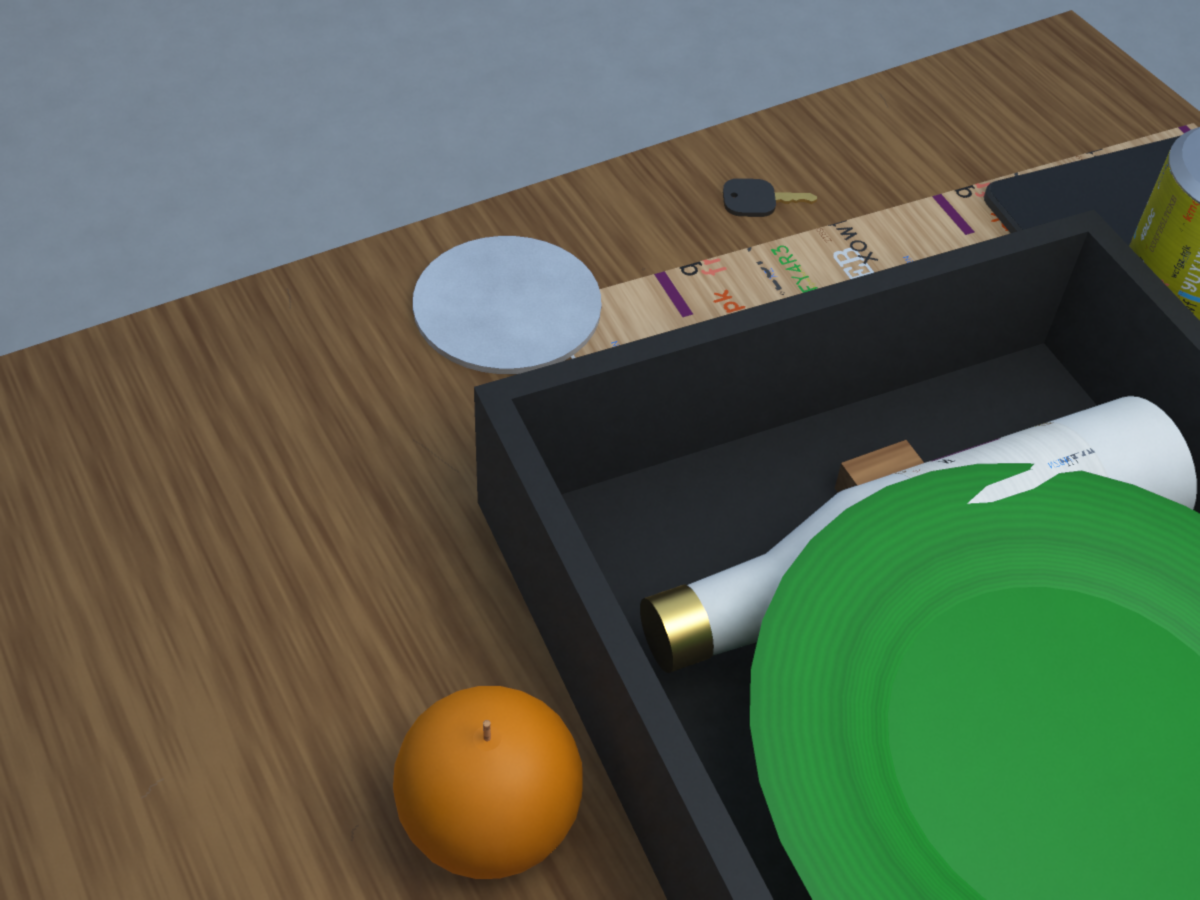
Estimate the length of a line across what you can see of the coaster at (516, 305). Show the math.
True size ~ 9.1 cm
Opposite edges: (413, 305), (600, 305)
Apparent size = 600 - 413 = 187 px
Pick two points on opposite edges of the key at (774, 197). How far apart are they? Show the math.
True size ~ 5.0 cm
Opposite edges: (723, 197), (816, 197)
Apparent size = 816 - 723 = 93 px
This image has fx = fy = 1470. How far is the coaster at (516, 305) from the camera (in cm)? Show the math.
Depth = focal length * true size / apparent size = 1470 * 9.1 / 187 = 71.5 cm
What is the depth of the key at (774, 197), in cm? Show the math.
Depth = focal length * true size / apparent size = 1470 * 5.0 / 93 = 79.0 cm
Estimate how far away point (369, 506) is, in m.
0.638
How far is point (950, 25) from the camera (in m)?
2.239
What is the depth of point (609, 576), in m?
0.615
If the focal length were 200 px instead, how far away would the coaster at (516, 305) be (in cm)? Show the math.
Depth = focal length * true size / apparent size = 200 * 9.1 / 187 = 9.7 cm
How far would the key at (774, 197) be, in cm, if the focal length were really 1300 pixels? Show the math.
Depth = focal length * true size / apparent size = 1300 * 5.0 / 93 = 69.9 cm
